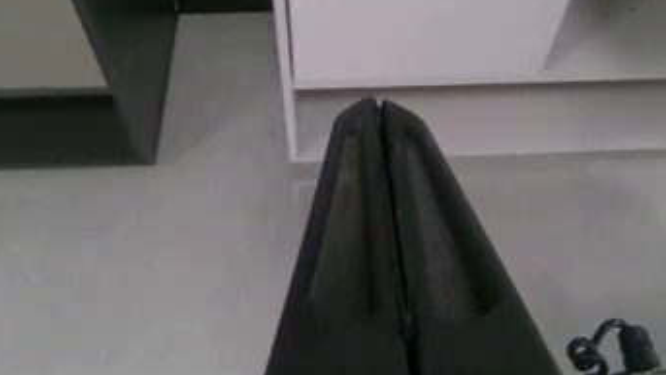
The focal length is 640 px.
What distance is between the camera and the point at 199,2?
81.1 cm

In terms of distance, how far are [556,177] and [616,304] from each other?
0.477 ft

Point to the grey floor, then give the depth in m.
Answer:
(0, 315), 0.615 m

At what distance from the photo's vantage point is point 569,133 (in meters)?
0.703

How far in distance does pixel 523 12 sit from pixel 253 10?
1.333 feet

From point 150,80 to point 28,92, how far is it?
0.454 ft

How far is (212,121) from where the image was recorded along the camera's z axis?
73.4cm

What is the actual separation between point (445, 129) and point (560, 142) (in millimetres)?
126

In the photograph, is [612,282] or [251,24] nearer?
[612,282]

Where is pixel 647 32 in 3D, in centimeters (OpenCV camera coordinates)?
(30.7, -15.2, 61.9)

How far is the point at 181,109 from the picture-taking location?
2.445 ft

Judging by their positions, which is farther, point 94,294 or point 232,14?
point 232,14

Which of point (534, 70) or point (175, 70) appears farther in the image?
point (175, 70)

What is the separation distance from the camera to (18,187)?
0.679 metres

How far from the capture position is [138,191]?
26.88 inches

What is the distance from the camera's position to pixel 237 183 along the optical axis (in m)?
0.691

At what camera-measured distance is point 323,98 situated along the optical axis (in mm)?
699

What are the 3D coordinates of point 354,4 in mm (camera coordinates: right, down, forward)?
(17, -149, 513)
